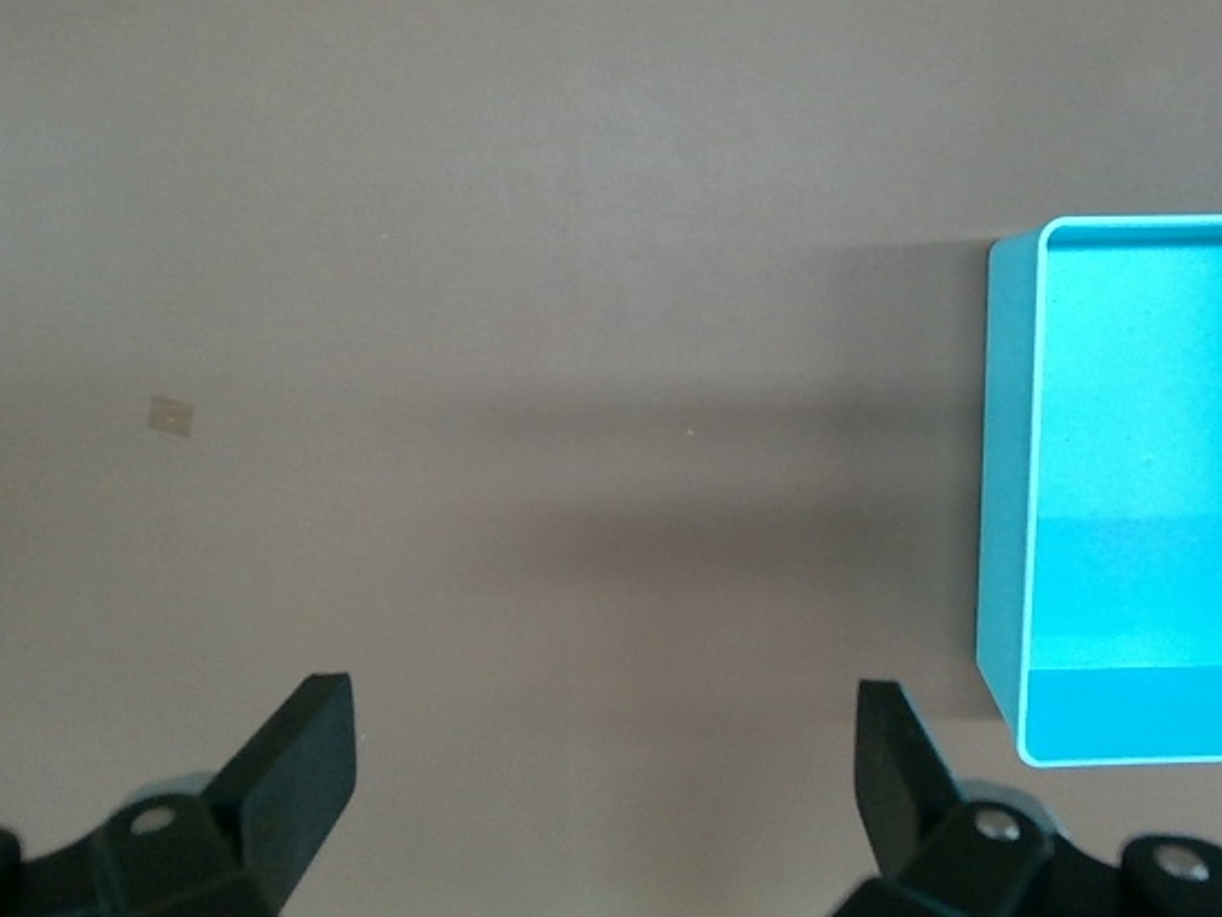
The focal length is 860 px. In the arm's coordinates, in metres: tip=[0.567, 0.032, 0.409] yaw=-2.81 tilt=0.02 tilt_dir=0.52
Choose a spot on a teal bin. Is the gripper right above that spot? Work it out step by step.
Teal bin: at (1004, 476)
Where the gripper would land: (661, 405)
Offset right in the picture ~ 0.213 m
Offset up in the picture ~ -0.042 m
Picture right, in the arm's axes = (cos(yaw), sin(yaw)) = (cos(-2.81), sin(-2.81)) = (-0.946, -0.326)
Picture up, in the arm's axes = (-sin(yaw), cos(yaw)) = (0.326, -0.946)
Move = offset right * picture right + offset up * picture up = 0.213 * (-0.946, -0.326) + (-0.042) * (0.326, -0.946) = (-0.215, -0.030) m
Goal = tip + move = (0.567, 0.032) + (-0.215, -0.030) = (0.352, 0.002) m
Distance to move = sqrt((-0.215)**2 + (-0.030)**2) = 0.217 m
Lined up (within 0.02 m)? 0.217 >= 0.02, so no
